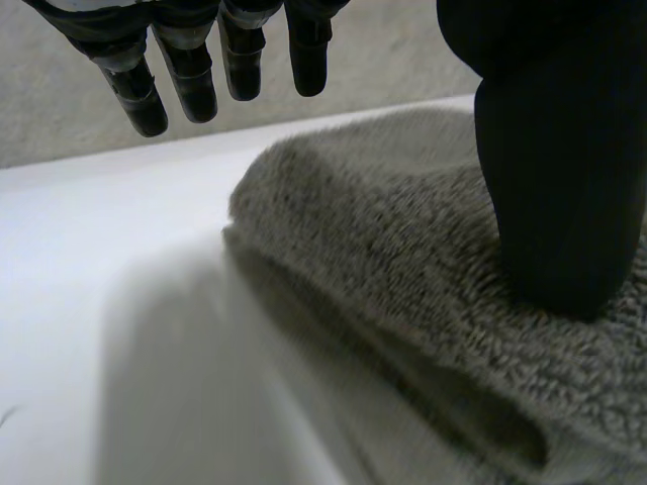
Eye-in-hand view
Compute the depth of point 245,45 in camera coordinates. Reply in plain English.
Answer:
Somewhere near 261mm.
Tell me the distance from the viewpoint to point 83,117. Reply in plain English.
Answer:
Roughly 552mm.
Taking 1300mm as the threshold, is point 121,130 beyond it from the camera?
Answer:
No
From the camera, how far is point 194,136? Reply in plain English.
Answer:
The camera is 628mm from point 194,136.
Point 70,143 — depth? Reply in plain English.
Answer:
The depth is 556mm.
